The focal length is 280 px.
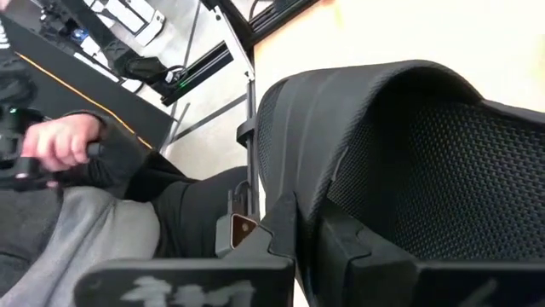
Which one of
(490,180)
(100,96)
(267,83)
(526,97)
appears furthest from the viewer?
(100,96)

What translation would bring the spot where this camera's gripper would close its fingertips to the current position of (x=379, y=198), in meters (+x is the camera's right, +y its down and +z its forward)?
(0.044, 0.004, 0.032)

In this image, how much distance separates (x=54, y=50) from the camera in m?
1.77

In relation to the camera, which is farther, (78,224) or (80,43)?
(80,43)

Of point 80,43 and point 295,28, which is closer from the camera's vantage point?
point 295,28

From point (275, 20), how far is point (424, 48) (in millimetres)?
301

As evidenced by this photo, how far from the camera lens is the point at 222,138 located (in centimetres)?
186.6

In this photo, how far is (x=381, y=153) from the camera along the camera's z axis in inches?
5.44

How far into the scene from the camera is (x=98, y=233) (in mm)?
595

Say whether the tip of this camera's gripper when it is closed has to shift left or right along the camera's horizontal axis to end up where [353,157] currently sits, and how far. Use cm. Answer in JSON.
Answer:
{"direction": "right", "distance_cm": 3.1}

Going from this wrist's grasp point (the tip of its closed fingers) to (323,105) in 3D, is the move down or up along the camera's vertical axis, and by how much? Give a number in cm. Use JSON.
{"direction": "up", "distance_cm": 3.6}

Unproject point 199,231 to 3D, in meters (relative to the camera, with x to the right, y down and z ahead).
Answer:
(-0.184, 0.194, 0.687)

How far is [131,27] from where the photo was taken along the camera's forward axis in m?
3.62

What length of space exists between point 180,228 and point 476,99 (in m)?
0.71

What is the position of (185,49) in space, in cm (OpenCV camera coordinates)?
(-92.7, -108.5, 288.4)

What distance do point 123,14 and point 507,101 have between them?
168.33 inches

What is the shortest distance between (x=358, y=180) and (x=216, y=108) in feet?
6.66

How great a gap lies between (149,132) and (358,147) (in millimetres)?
2289

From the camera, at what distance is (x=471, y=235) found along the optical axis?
0.11 meters

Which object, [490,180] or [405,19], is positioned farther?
[405,19]

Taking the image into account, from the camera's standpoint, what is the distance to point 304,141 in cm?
10.5

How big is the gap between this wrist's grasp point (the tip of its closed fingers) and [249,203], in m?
0.26

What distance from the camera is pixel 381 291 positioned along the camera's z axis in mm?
45

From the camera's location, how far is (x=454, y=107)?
0.12m

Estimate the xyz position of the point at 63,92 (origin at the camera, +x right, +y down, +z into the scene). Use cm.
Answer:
(-136.9, -39.6, 177.9)

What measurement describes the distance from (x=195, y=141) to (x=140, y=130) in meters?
0.47

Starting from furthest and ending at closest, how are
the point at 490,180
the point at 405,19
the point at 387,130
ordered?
1. the point at 405,19
2. the point at 387,130
3. the point at 490,180
